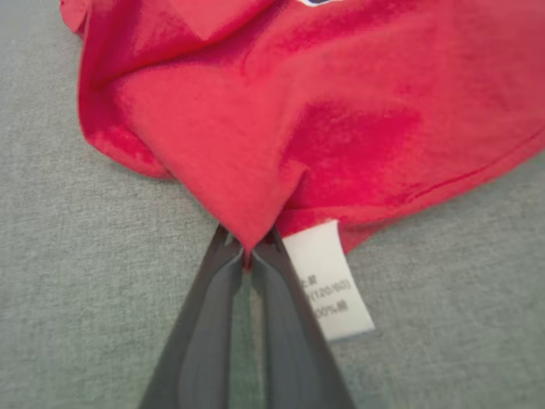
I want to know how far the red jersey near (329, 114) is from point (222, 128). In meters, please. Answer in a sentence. The direct distance between the red jersey near (329, 114) and point (222, 128) works out to 0.044 meters.
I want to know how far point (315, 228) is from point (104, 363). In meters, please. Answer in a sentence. The direct distance between point (315, 228) and point (104, 363) works out to 0.084 meters.
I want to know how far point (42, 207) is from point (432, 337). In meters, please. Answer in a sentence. The direct distance between point (42, 207) and point (432, 337) works out to 0.156 meters.
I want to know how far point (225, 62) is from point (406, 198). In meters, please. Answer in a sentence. The direct distance between point (225, 62) and point (406, 198) works out to 0.104 meters.
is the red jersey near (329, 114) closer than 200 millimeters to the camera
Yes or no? Yes
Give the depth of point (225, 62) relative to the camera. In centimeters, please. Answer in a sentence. The range from the camera to point (225, 62) is 13.5 centimeters.
